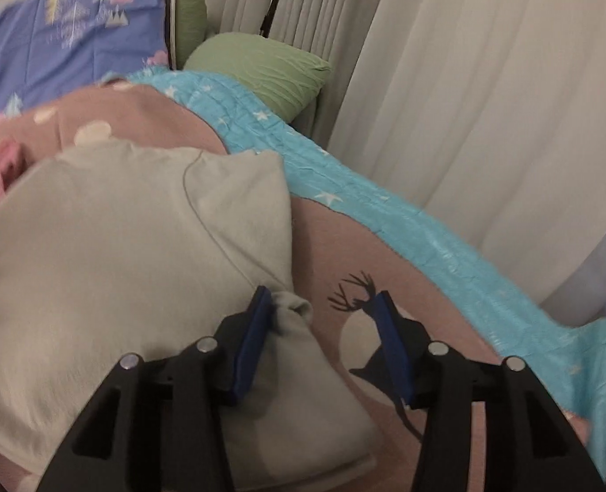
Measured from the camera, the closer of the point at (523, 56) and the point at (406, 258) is the point at (406, 258).
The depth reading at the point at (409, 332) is 85mm.
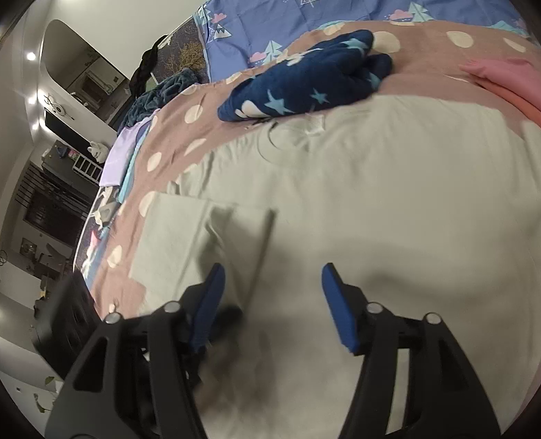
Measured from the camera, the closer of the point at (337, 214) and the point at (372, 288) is the point at (372, 288).
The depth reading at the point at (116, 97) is 2386mm.
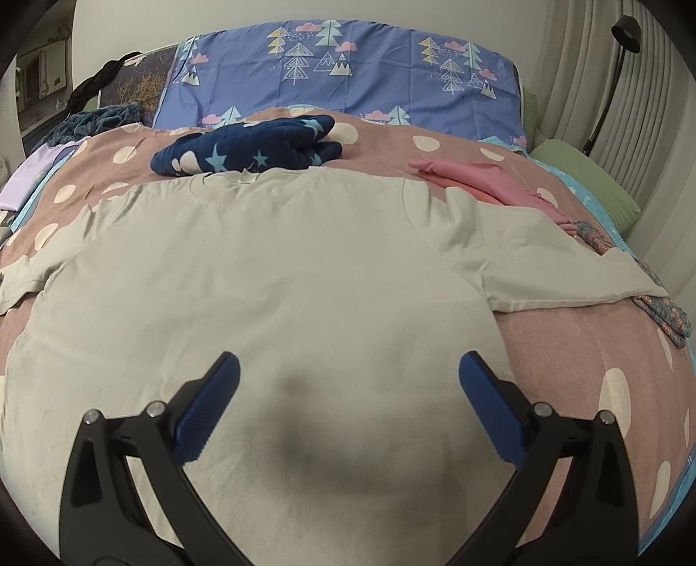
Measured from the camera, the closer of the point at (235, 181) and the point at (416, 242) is the point at (416, 242).
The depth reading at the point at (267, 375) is 147mm.
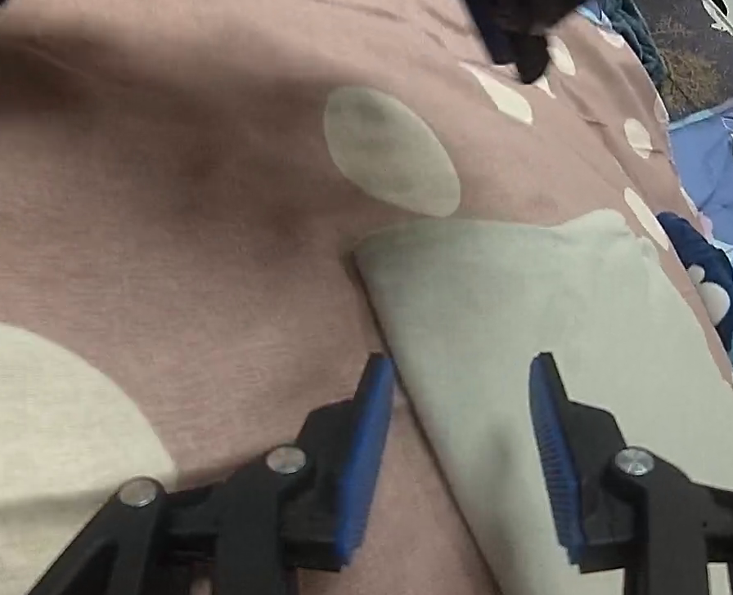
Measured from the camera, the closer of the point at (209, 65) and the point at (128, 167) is the point at (128, 167).
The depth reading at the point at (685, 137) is 923mm.
